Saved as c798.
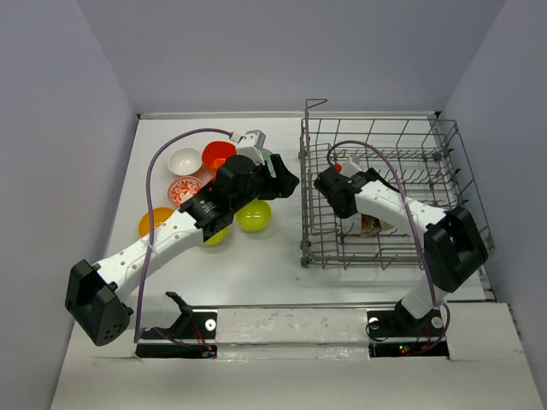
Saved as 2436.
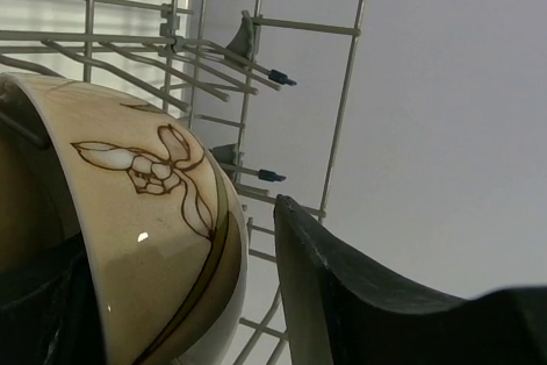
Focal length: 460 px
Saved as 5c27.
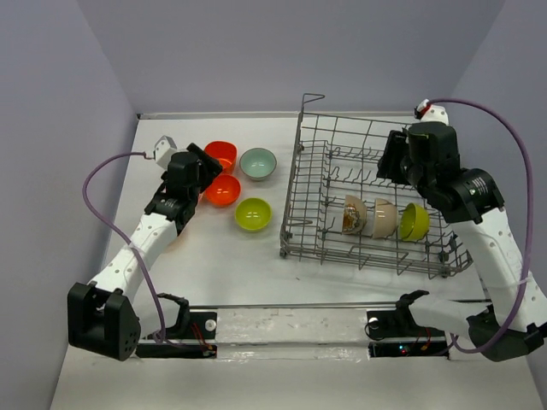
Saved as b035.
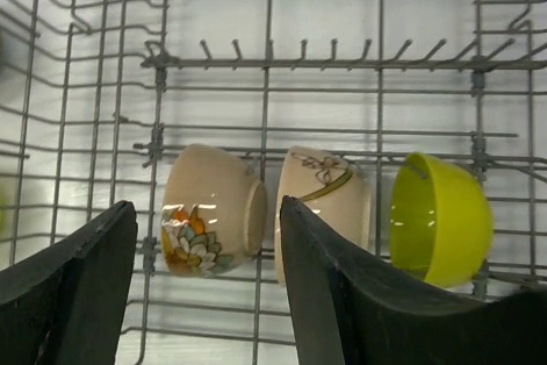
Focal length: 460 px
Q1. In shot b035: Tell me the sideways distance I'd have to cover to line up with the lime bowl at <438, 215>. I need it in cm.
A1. 15.2 centimetres to the right

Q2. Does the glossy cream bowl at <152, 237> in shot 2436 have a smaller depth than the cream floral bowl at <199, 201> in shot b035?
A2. yes

